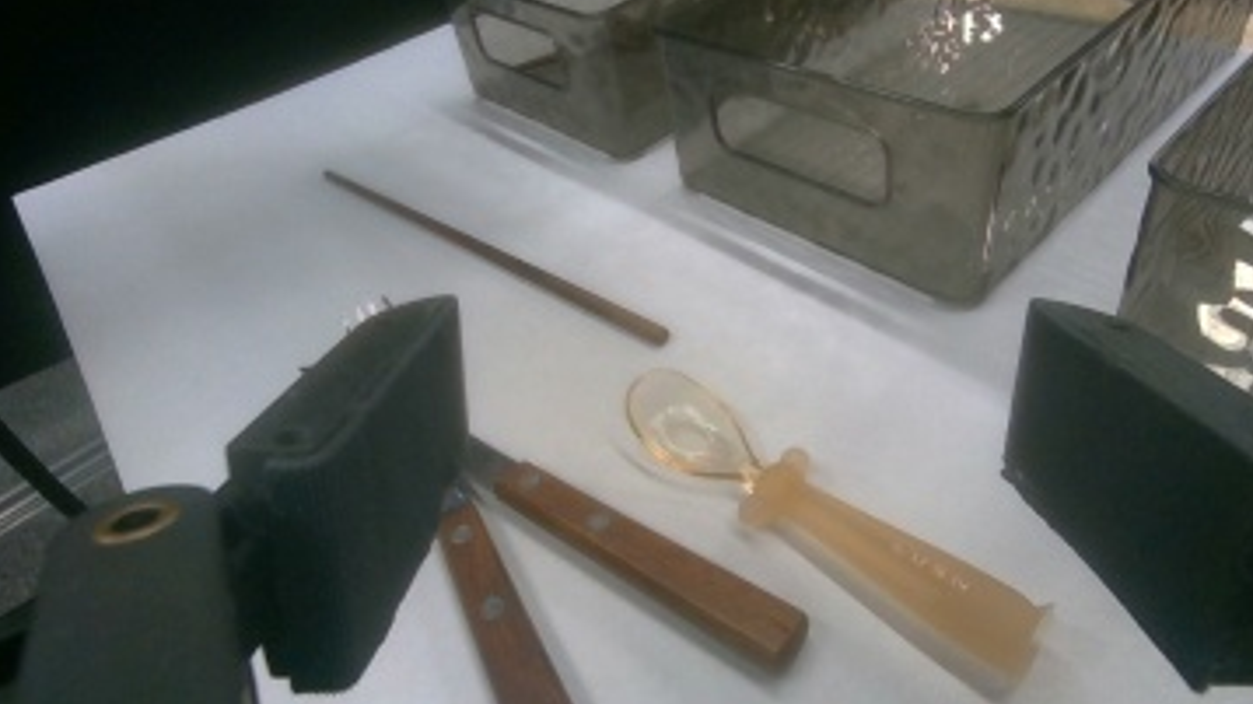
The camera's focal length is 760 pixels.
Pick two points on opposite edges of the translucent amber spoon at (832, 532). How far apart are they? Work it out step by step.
True span ≈ 13.7 cm
Edge pixels: (627, 399), (1030, 660)
Span in pixels = √((1030 - 627)² + (660 - 399)²) = 480 px
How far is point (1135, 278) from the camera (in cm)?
20.5
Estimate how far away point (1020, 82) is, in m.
0.384
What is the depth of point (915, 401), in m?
0.241
